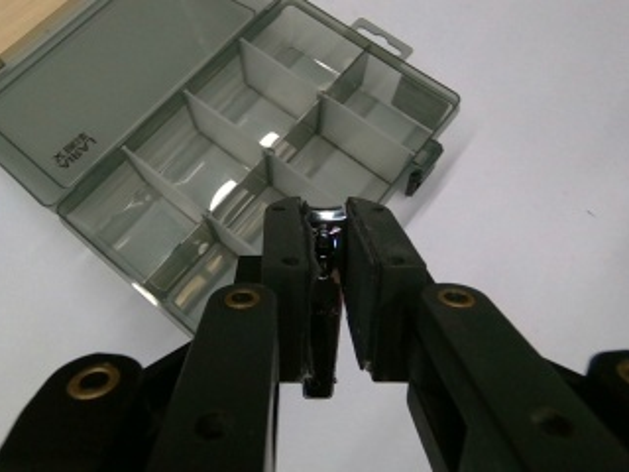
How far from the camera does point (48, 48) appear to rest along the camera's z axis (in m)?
0.284

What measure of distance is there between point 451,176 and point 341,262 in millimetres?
187

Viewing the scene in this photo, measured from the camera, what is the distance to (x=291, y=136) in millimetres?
244

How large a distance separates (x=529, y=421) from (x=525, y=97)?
0.302 metres

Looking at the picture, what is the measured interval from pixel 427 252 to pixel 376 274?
18.5cm

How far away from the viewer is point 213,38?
0.292m

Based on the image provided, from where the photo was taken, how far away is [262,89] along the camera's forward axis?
282mm

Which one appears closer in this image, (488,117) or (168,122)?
(168,122)

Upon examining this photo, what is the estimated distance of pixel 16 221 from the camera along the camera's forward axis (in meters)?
0.251

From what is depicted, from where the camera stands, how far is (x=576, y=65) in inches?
12.27

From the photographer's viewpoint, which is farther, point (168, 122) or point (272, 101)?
point (272, 101)

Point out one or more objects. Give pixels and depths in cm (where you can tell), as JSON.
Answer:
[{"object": "small shiny metal clipper", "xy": [323, 315]}, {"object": "box", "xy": [107, 89], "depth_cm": 27.3}]

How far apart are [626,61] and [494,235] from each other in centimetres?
17.6

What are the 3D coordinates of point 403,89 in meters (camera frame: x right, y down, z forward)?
(0.055, -0.091, 0.268)

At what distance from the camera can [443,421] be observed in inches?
2.75

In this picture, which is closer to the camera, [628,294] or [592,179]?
[628,294]

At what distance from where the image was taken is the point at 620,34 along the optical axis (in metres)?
0.323

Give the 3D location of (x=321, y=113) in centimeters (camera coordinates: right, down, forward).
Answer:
(0.4, -7.4, 25.8)
